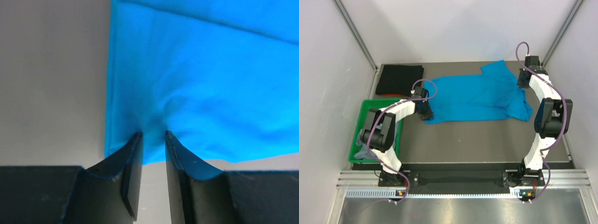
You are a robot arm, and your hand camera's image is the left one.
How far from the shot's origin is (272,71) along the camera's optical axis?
149 mm

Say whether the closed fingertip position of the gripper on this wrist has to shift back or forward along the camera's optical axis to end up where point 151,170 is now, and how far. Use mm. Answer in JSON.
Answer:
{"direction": "forward", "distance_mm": 28}

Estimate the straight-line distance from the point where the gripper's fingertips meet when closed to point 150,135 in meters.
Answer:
0.002

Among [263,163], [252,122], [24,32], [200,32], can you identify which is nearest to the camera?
[24,32]

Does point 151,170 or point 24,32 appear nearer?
point 24,32

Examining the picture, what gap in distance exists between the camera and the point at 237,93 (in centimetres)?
15.0

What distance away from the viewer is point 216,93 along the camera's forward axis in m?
0.145

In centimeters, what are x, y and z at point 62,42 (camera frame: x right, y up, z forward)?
(-5.0, 3.9, 10.2)

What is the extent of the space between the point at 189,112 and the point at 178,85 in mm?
27

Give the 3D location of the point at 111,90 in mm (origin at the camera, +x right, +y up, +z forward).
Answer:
(-28, 15, 124)

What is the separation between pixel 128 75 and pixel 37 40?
0.179 ft

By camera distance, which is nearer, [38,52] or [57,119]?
[38,52]

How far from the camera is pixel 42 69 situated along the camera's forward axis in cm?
10.6

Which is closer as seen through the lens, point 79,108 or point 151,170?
point 79,108

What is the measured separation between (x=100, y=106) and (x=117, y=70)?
0.029 meters

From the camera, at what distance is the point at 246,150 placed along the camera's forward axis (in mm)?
188

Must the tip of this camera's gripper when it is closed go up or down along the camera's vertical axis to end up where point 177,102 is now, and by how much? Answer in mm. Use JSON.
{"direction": "up", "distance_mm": 27}

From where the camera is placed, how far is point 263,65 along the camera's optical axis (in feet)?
0.472

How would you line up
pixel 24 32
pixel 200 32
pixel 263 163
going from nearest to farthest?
pixel 24 32
pixel 200 32
pixel 263 163

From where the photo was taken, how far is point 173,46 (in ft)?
0.389

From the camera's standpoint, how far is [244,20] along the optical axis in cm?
12.2

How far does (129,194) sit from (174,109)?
85 mm

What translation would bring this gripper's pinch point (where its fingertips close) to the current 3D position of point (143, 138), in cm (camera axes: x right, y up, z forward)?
(-0.8, -0.3, 0.1)

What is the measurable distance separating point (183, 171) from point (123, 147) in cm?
4.6

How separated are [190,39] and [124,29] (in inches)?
1.71

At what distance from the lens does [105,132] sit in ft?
0.461

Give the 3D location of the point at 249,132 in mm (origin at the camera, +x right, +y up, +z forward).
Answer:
(95, -19, 176)
